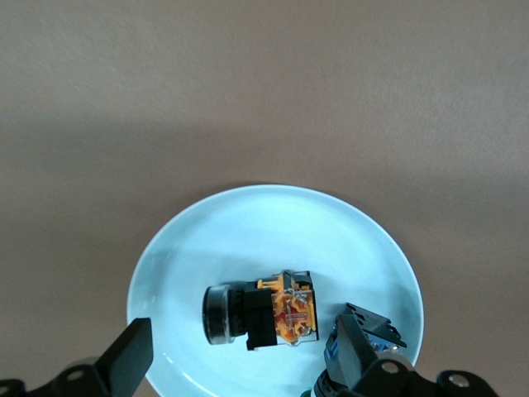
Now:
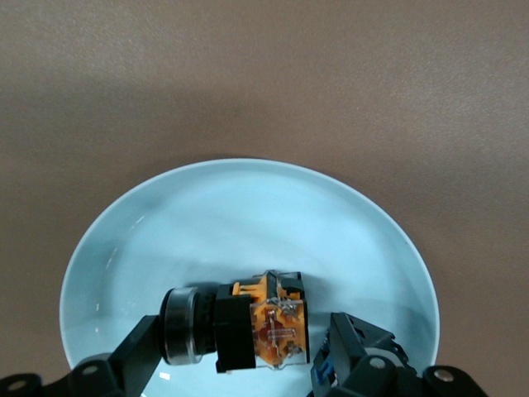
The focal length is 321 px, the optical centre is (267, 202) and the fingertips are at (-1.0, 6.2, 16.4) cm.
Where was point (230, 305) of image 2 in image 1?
[256, 296]
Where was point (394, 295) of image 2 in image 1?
[386, 287]
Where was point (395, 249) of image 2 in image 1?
[385, 251]
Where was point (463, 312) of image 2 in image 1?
[444, 300]
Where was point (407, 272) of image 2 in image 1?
[396, 269]
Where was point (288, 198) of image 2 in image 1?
[299, 213]
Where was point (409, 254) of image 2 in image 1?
[395, 253]
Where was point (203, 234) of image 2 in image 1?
[233, 243]
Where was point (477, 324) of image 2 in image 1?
[457, 310]
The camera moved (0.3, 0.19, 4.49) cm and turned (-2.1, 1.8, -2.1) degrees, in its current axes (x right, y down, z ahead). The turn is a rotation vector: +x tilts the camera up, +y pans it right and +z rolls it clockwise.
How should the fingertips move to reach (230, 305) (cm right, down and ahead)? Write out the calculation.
Match in image 1: (256, 296)
Lens distortion: small
With the camera's turn undone = (256, 296) rotated by (2.1, -1.8, 2.1) degrees = (243, 283)
Parallax in y = 283 - 305 = -22 px
Pixels from centre = 283 - 202 = 81 px
Depth = (focal length × move down - pixels from centre × move ahead) / parallax = (321 × 0.19 - 81 × 4.49) / (-22) = (60.99 - 363.69) / (-22) = -302.7 / (-22) = 13.8 cm
Right of the camera = (x - centre x) × depth / focal length = (230 - 267) × 13.8 / 321 = -1.6 cm
Down from the camera = (y - centre y) × depth / focal length = (305 - 202) × 13.8 / 321 = 4.4 cm
Offset = (right, down, depth) - fingertips = (-1.6, 4.4, 13.8) - (-1.0, 6.2, 16.4) = (-0.6, -1.8, -2.6) cm
Is that point where the fingertips would close? no
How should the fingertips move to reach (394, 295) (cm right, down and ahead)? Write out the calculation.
Match in image 1: (386, 287)
Lens distortion: small
With the camera's turn undone = (386, 287) rotated by (2.1, -1.8, 2.1) degrees = (371, 278)
Parallax in x = 371 - 394 = -23 px
Pixels from centre = 371 - 267 = 104 px
Depth = (focal length × move right - pixels from centre × move ahead) / parallax = (321 × 0.3 - 104 × 4.49) / (-23) = (96.3 - 466.96) / (-23) = -370.66 / (-23) = 16.1 cm
Right of the camera = (x - centre x) × depth / focal length = (394 - 267) × 16.1 / 321 = 6.4 cm
Down from the camera = (y - centre y) × depth / focal length = (295 - 202) × 16.1 / 321 = 4.7 cm
Offset = (right, down, depth) - fingertips = (6.4, 4.7, 16.1) - (-1.0, 6.2, 16.4) = (7.4, -1.5, -0.3) cm
Is that point where the fingertips would close? no
